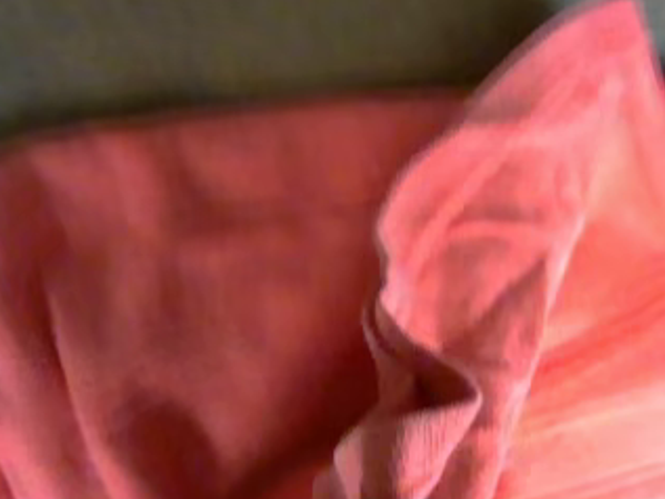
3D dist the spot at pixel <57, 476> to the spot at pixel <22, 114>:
91 mm
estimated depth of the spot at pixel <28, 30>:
164 mm
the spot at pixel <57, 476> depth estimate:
179 mm
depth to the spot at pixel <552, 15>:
189 mm
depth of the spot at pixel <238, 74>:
178 mm
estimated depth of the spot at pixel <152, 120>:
176 mm
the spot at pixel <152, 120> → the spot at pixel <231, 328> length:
56 mm
